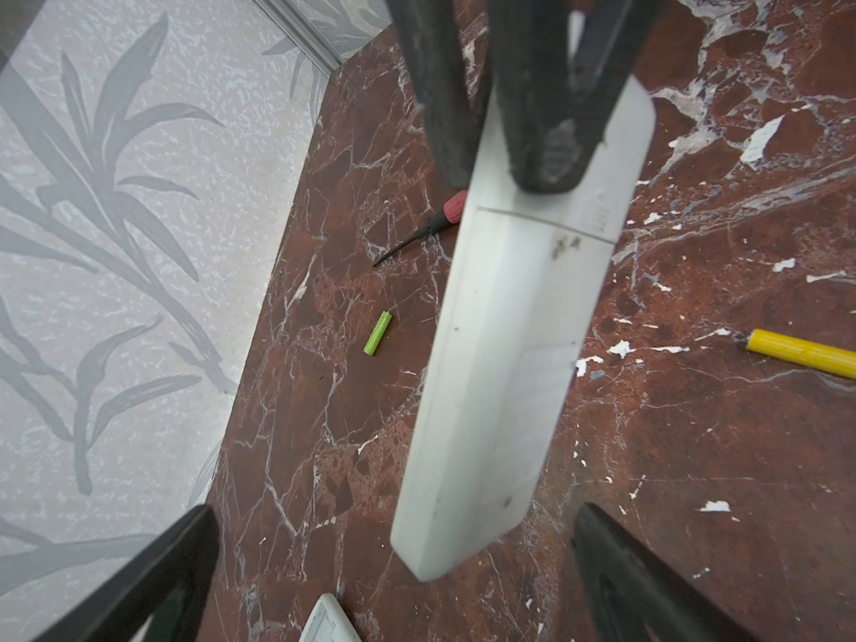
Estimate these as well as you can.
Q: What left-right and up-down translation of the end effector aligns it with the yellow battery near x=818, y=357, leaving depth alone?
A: 0.187 meters to the right, 0.003 meters up.
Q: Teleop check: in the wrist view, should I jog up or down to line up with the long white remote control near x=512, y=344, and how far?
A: 0.046 meters up.
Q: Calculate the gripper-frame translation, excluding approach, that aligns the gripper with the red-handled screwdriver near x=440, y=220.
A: 0.045 meters to the right, 0.013 meters up.
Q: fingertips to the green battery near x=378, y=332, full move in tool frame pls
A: 0.014 meters to the left, 0.081 meters down, 0.250 meters forward.
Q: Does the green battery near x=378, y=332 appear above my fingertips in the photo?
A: Yes.
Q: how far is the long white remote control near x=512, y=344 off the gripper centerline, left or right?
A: 0.027 meters to the right.
